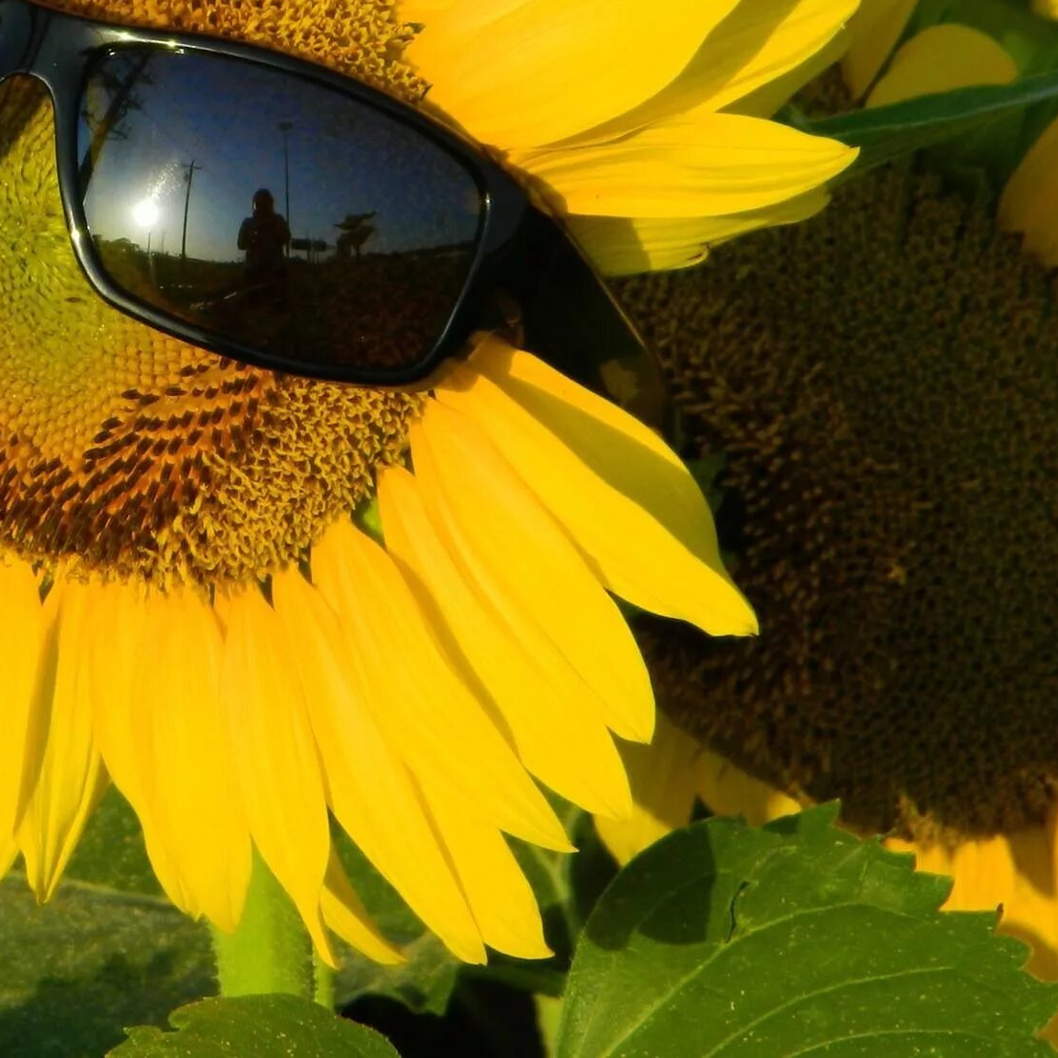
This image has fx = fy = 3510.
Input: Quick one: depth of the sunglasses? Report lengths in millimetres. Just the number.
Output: 549
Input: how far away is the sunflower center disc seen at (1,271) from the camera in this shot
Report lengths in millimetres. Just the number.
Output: 571
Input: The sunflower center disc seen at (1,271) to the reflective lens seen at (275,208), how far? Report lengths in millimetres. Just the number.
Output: 51
